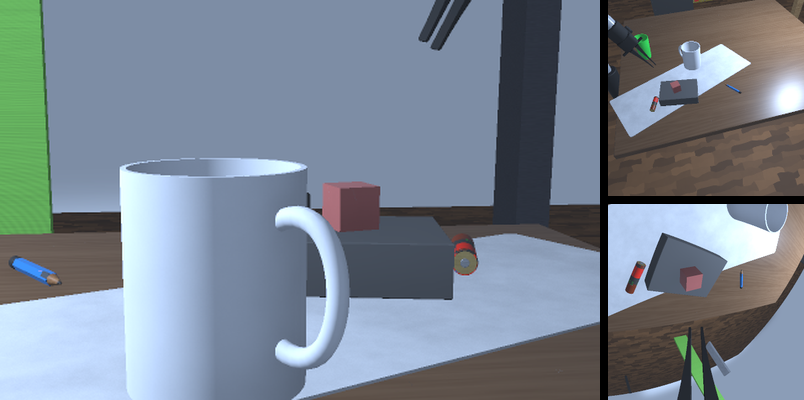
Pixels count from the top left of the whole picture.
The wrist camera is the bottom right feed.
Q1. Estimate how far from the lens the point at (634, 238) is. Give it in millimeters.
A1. 191 mm

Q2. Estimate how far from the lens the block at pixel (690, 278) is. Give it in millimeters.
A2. 234 mm

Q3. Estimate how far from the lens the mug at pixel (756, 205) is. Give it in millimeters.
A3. 177 mm

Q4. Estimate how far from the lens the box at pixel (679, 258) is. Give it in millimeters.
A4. 231 mm

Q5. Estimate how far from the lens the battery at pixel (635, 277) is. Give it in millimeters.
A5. 224 mm

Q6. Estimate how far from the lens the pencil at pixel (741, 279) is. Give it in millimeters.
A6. 444 mm

